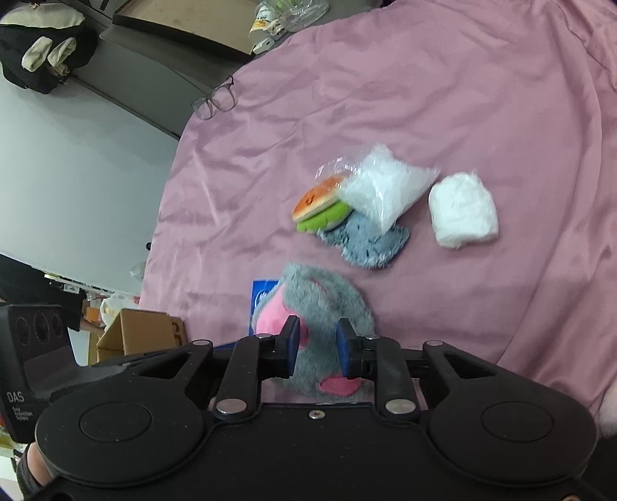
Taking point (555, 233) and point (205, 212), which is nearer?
point (555, 233)

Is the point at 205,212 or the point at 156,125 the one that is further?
the point at 156,125

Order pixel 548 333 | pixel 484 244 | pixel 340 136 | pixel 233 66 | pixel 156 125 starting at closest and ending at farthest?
pixel 548 333 → pixel 484 244 → pixel 340 136 → pixel 233 66 → pixel 156 125

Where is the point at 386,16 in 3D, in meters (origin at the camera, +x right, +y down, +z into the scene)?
(0.097, -0.330, 0.288)

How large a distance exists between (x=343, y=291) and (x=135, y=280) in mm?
1494

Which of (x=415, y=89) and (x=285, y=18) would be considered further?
(x=285, y=18)

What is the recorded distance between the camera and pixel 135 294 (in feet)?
4.319

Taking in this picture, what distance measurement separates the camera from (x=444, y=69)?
224mm

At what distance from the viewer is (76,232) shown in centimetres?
102.5

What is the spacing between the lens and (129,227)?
1.271 meters

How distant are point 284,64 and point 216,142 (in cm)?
17.3

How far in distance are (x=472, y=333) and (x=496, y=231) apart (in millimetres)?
66

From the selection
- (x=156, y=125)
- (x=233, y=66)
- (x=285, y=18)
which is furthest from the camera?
(x=156, y=125)

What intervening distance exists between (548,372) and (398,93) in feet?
0.902

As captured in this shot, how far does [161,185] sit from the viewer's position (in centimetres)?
141.7

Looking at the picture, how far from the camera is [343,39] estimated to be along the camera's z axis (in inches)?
12.57

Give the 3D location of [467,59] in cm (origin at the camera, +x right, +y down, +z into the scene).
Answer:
(15.0, -19.4, 20.8)

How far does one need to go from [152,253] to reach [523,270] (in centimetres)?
55.7

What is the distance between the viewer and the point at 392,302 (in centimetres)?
20.1

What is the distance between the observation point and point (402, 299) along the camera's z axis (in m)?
0.196

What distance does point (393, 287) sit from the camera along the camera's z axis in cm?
20.3

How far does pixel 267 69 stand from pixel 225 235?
11.73 inches

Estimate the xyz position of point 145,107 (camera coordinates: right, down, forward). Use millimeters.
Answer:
(-921, -793, 1206)
